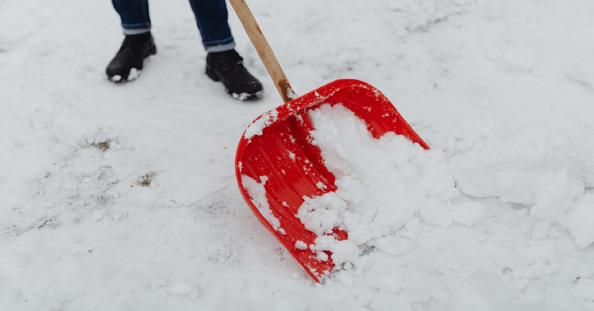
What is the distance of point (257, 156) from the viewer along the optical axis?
4.75 ft

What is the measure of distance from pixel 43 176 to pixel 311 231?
1.07 m

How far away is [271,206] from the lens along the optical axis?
4.56 feet

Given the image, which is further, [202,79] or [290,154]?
[202,79]

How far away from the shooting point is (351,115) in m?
1.58

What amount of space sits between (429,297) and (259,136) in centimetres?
74

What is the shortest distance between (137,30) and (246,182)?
4.18ft

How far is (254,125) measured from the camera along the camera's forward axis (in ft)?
4.45

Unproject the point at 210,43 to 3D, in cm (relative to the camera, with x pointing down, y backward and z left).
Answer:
(-56, -205, 43)

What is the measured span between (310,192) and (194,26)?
61.0 inches

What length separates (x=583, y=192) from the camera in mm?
1374

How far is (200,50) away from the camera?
7.70ft

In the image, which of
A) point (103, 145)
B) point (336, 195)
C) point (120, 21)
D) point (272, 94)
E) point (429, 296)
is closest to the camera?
point (429, 296)

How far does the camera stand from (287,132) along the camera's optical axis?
1.54 metres

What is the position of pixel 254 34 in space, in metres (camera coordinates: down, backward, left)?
(-0.44, -1.52, 0.16)

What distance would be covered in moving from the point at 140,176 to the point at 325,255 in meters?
0.82

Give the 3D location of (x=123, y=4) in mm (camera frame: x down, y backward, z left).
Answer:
(-755, -2062, 864)

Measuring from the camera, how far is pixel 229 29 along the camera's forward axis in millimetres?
2047

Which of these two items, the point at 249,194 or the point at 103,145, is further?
the point at 103,145

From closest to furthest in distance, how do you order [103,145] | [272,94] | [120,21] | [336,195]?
[336,195] → [103,145] → [272,94] → [120,21]

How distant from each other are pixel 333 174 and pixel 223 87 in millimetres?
878

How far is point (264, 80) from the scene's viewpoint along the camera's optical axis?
7.09 feet

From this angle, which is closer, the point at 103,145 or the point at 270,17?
the point at 103,145
